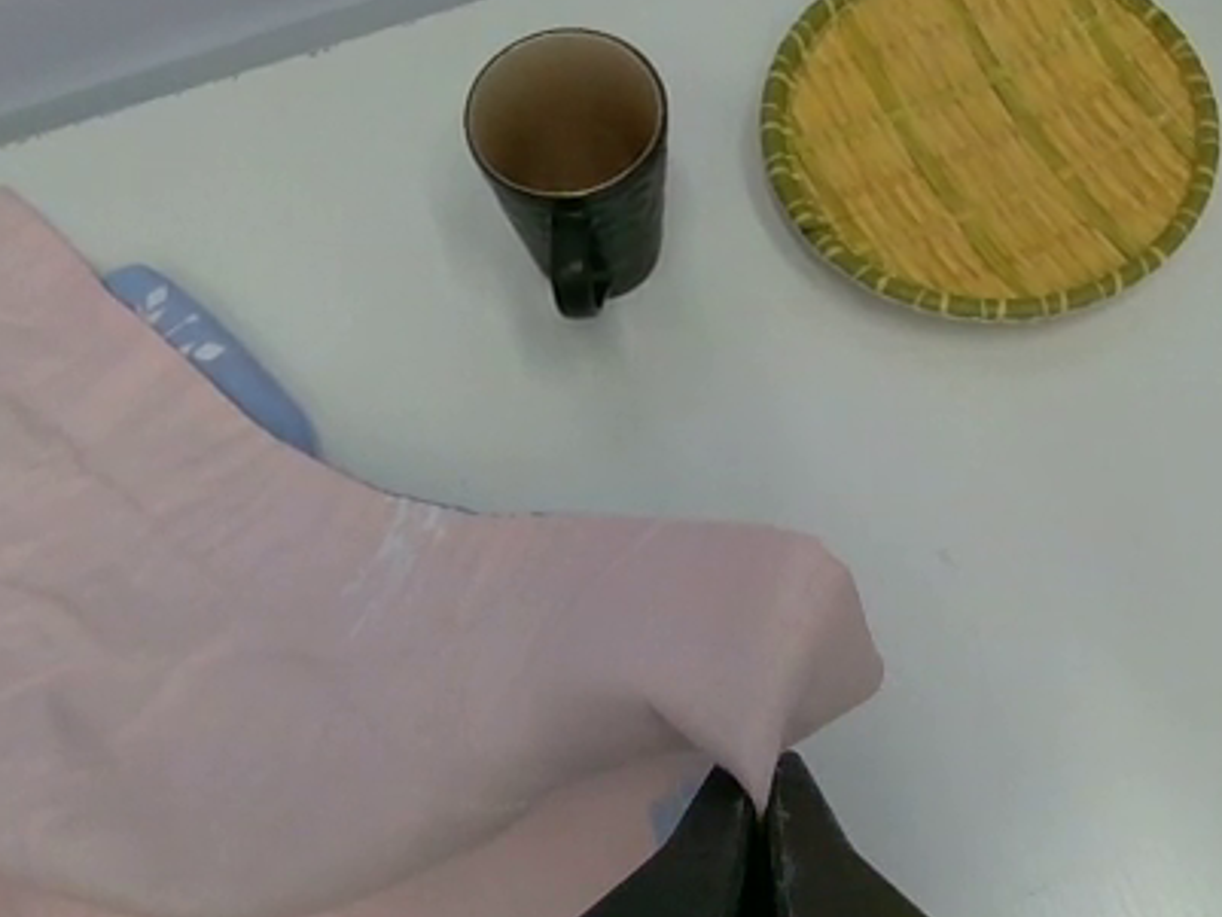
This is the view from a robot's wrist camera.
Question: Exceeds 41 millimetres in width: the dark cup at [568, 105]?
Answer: yes

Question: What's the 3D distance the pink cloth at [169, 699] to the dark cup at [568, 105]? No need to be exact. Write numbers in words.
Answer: two hundred fifty millimetres

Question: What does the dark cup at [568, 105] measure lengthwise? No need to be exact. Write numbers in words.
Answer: eighty-nine millimetres

